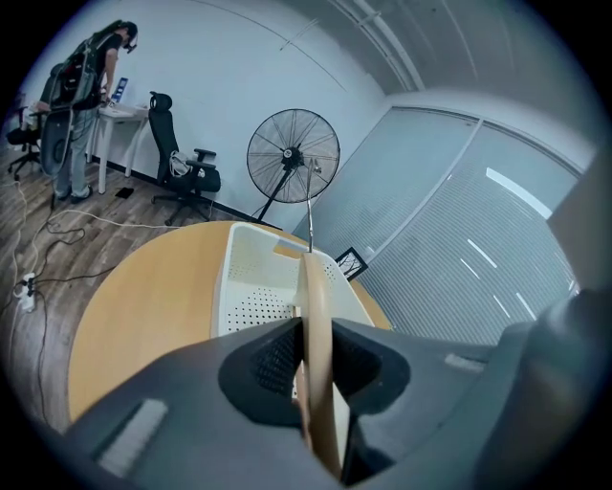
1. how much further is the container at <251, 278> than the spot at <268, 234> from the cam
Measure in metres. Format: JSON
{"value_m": 0.046}
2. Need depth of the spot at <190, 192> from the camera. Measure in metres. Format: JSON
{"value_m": 1.149}
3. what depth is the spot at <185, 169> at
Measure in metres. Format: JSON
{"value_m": 0.941}
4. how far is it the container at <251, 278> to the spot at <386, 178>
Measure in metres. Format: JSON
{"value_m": 1.302}
